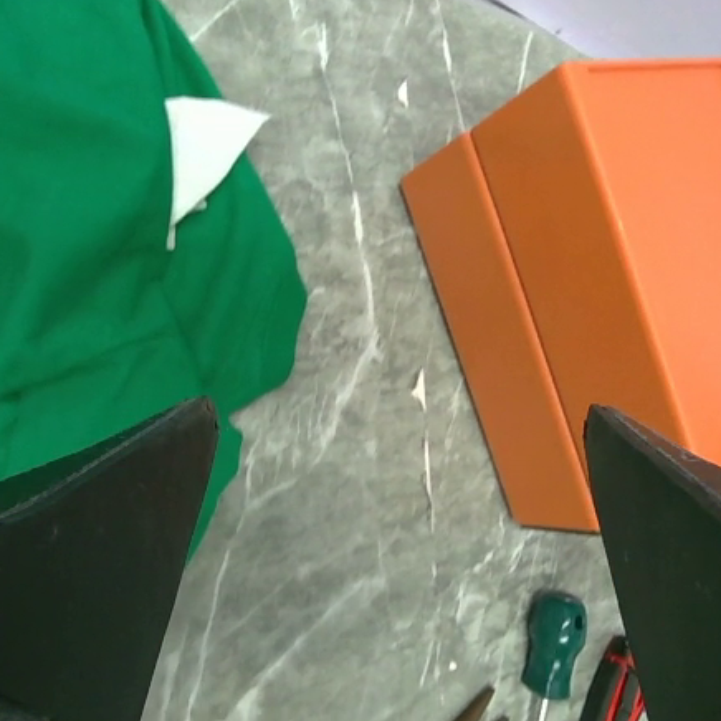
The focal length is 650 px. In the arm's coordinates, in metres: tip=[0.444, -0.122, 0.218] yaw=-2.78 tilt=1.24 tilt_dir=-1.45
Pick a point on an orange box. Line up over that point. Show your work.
Orange box: at (609, 240)
Spot straight below the gripper: (177, 470)
Error right in the image ≈ 0.144 m
Error up in the image ≈ 0.104 m
Image right, in the arm's axes = (cos(yaw), sin(yaw)) = (cos(-2.78), sin(-2.78)) = (-0.935, -0.354)
Image up, in the arm's axes = (-sin(yaw), cos(yaw)) = (0.354, -0.935)
Move = error right · image right + error up · image up = 0.144 · (-0.935, -0.354) + 0.104 · (0.354, -0.935) = (-0.098, -0.148) m
Goal = tip + move = (0.444, -0.122) + (-0.098, -0.148) = (0.346, -0.270) m
Length of the move = √((-0.098)² + (-0.148)²) = 0.178 m
Lined up to begin with (within 0.02 m)? 0.178 ≥ 0.02, so no
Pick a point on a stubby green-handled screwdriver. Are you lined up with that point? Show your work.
Stubby green-handled screwdriver: at (556, 612)
Spot straight below the gripper: (177, 470)
Error right in the image ≈ 0.225 m
Error up in the image ≈ -0.072 m
Image right, in the arm's axes = (cos(yaw), sin(yaw)) = (cos(-2.78), sin(-2.78)) = (-0.935, -0.354)
Image up, in the arm's axes = (-sin(yaw), cos(yaw)) = (0.354, -0.935)
Move = error right · image right + error up · image up = 0.225 · (-0.935, -0.354) + (-0.072) · (0.354, -0.935) = (-0.236, -0.012) m
Goal = tip + move = (0.444, -0.122) + (-0.236, -0.012) = (0.208, -0.134) m
Length of the move = √((-0.236)² + (-0.012)²) = 0.236 m
Lined up (within 0.02 m)? 0.236 ≥ 0.02, so no
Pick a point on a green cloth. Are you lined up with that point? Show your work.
Green cloth: at (47, 55)
Spot straight below the gripper: (177, 470)
Error right in the image ≈ -0.084 m
Error up in the image ≈ 0.153 m
Image right, in the arm's axes = (cos(yaw), sin(yaw)) = (cos(-2.78), sin(-2.78)) = (-0.935, -0.354)
Image up, in the arm's axes = (-sin(yaw), cos(yaw)) = (0.354, -0.935)
Move = error right · image right + error up · image up = -0.084 · (-0.935, -0.354) + 0.153 · (0.354, -0.935) = (0.133, -0.113) m
Goal = tip + move = (0.444, -0.122) + (0.133, -0.113) = (0.577, -0.235) m
Length of the move = √(0.133² + (-0.113)²) = 0.175 m
Lined up (within 0.02 m)? 0.175 ≥ 0.02, so no
